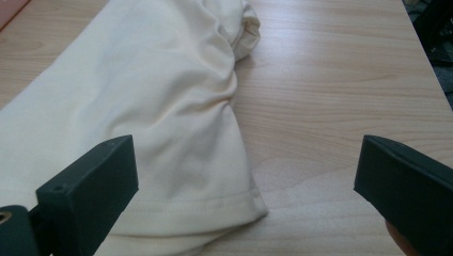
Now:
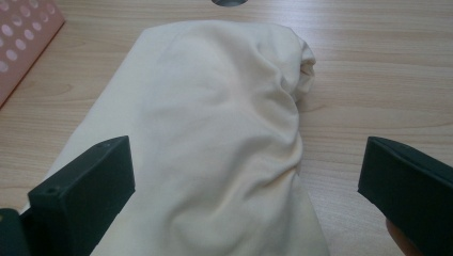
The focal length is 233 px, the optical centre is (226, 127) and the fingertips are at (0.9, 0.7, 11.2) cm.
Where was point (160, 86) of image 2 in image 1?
[120, 37]
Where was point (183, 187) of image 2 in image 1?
[126, 102]
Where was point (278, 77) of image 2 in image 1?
[216, 25]
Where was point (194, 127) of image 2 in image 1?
[143, 63]
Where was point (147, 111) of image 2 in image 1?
[107, 57]
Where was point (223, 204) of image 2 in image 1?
[160, 120]
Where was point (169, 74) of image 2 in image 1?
[129, 28]
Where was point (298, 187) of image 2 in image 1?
[229, 114]
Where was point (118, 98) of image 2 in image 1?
[82, 50]
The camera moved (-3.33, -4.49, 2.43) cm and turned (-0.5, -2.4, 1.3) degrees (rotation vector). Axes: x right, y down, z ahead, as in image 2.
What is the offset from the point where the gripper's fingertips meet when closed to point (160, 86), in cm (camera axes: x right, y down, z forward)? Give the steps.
In image 1: (120, 37)
Lens distortion: small
With the camera's turn undone = (120, 37) rotated by (0.5, 2.4, -1.3) degrees = (129, 39)
Disparity in y = 39 − 86 = -47 px
Pixels from centre = 39 − 127 = -88 px
Depth = (focal length × move down − pixels from centre × move ahead) ÷ disparity = (233 × (-4.49) − (-88) × 2.43) ÷ (-47) = (-1046.17 − (-213.84)) ÷ (-47) = -832.33 ÷ (-47) = 17.7 cm
Right of the camera = (x − centre x) × depth ÷ focal length = (160 − 226) × 17.7 ÷ 233 = -5.0 cm
Down from the camera = (y − centre y) × depth ÷ focal length = (86 − 127) × 17.7 ÷ 233 = -3.1 cm
Offset = (right, down, depth) − fingertips = (-5.0, -3.1, 17.7) − (0.9, 0.7, 11.2) = (-5.9, -3.8, 6.5) cm
If I closed now, would that point be between the fingertips? no
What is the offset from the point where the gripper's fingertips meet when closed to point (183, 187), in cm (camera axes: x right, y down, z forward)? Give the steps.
In image 1: (126, 102)
Lens distortion: small
With the camera's turn undone = (126, 102) rotated by (0.5, 2.4, -1.3) degrees = (137, 103)
Disparity in y = 103 − 187 = -84 px
Pixels from centre = 103 − 127 = -24 px
Depth = (focal length × move down − pixels from centre × move ahead) ÷ disparity = (233 × (-4.49) − (-24) × 2.43) ÷ (-84) = (-1046.17 − (-58.32)) ÷ (-84) = -987.85 ÷ (-84) = 11.8 cm
Right of the camera = (x − centre x) × depth ÷ focal length = (183 − 226) × 11.8 ÷ 233 = -2.2 cm
Down from the camera = (y − centre y) × depth ÷ focal length = (187 − 127) × 11.8 ÷ 233 = 3.0 cm
Offset = (right, down, depth) − fingertips = (-2.2, 3.0, 11.8) − (0.9, 0.7, 11.2) = (-3.1, 2.3, 0.6) cm
If I closed now, would that point be between the fingertips? no
